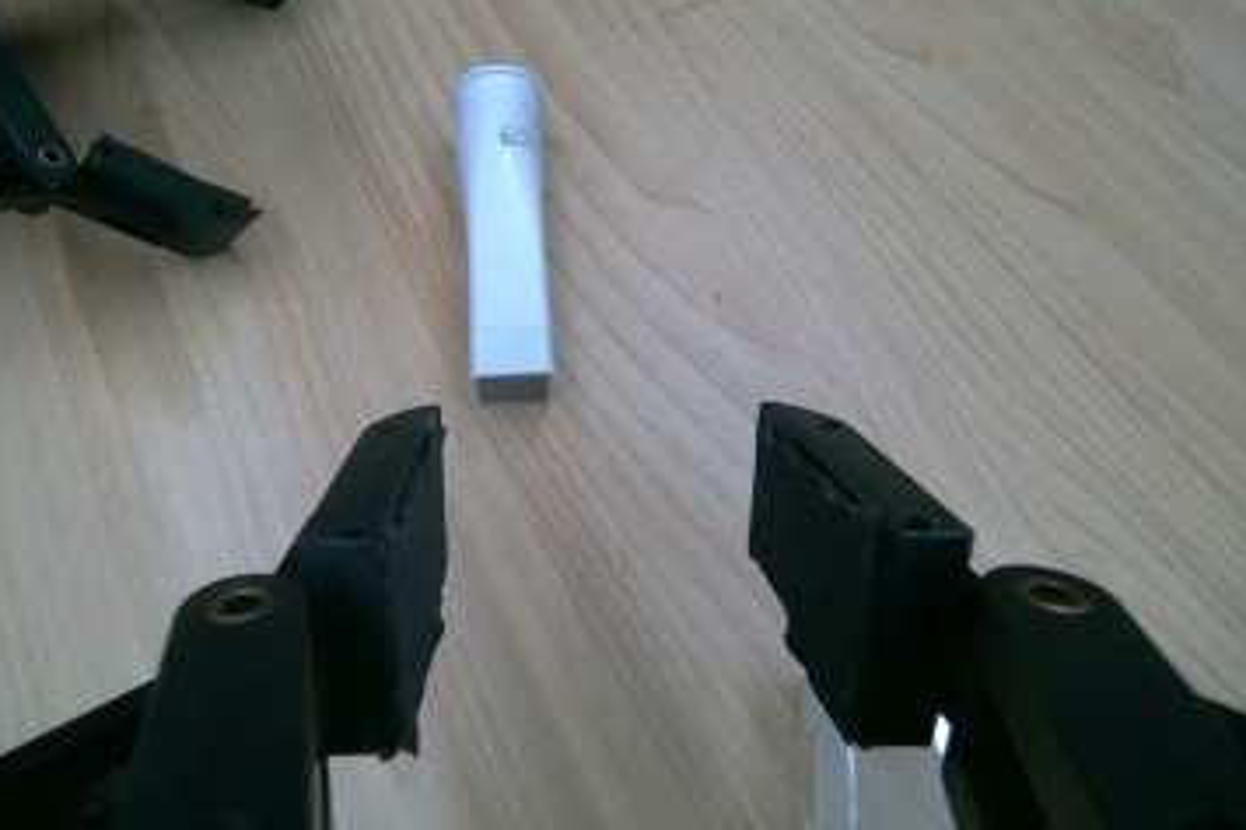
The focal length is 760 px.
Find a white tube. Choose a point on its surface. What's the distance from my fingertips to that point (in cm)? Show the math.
Where the fingertips would meet: at (597, 453), depth: about 11.2 cm
White tube: at (498, 92), depth: about 19.9 cm
Forward = object depth - fingertip depth = 19.9 - 11.2 = 8.7 cm
Right of the fingertips: about -1.9 cm
Down from the fingertips: about -9.0 cm
Total distance = sqrt(forward^2 + right^2 + down^2) = sqrt(8.7^2 + (-1.9)^2 + (-9.0)^2) = 12.7 cm
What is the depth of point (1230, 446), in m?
0.19
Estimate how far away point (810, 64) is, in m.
0.24
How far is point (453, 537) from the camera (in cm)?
18.0
